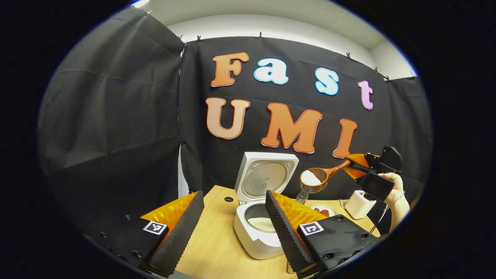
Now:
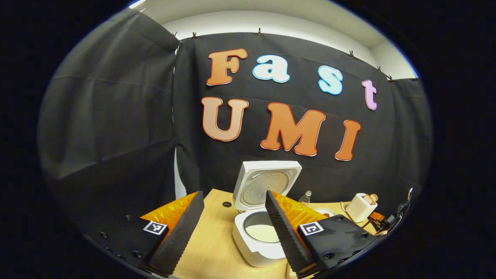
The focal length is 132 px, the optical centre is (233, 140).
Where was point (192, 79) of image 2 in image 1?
[197, 81]
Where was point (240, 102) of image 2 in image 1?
[242, 102]
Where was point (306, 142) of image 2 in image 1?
[304, 140]
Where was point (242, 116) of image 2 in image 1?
[243, 115]
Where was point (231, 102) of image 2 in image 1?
[233, 102]
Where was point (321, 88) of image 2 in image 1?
[318, 89]
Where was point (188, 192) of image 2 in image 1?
[190, 190]
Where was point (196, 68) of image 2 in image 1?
[201, 70]
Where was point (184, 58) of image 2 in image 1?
[189, 60]
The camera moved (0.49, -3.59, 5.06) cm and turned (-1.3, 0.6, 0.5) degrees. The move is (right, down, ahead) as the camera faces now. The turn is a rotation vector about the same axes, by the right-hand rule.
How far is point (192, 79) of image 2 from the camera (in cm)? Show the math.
Same point in image 1: (197, 81)
Lens distortion: too large to triangulate
Depth by eye ≈ 85.2 cm
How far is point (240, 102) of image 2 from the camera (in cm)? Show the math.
Same point in image 1: (242, 102)
Lens distortion: too large to triangulate
Depth by eye ≈ 76.7 cm
